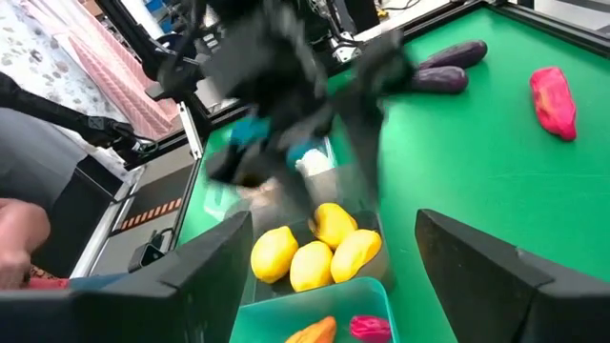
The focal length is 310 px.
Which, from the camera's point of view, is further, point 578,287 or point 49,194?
point 49,194

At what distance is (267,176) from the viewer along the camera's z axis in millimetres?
271

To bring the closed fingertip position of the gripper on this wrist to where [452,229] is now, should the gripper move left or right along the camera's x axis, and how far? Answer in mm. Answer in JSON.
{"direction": "right", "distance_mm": 31}

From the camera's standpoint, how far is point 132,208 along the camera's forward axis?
2600 millimetres

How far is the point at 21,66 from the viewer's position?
7.706ft

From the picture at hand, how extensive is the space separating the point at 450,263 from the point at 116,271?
7.948ft

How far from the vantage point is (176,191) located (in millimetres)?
2486

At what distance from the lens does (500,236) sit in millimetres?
338

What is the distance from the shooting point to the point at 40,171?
2219mm

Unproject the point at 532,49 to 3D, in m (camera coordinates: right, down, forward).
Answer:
(0.403, -0.219, 0.544)

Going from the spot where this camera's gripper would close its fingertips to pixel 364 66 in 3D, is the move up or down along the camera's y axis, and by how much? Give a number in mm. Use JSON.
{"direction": "up", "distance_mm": 103}

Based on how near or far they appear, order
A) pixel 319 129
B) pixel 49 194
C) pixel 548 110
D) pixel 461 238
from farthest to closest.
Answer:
pixel 49 194 → pixel 548 110 → pixel 319 129 → pixel 461 238

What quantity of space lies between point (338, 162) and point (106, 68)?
3.280 metres

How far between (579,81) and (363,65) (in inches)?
16.07

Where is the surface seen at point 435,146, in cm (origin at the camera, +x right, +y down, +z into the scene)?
(20.2, -4.1, 47.9)

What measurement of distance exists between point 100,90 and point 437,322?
11.662ft

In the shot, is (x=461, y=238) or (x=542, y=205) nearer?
(x=461, y=238)

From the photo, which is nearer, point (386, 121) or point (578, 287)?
point (578, 287)

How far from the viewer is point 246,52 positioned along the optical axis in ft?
0.733

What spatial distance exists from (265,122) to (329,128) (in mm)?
55

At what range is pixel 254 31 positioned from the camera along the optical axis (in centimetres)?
22.3

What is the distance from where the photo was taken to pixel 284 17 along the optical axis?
0.753 ft

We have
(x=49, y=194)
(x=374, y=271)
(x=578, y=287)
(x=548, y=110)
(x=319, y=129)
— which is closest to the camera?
(x=578, y=287)

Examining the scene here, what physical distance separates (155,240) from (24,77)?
8.922 feet

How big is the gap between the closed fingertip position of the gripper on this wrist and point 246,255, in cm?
3.2

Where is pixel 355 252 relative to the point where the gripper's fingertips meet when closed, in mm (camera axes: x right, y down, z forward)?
(44, 66, 220)

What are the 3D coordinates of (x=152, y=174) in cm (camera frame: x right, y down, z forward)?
(-144.2, 2.0, 295.2)
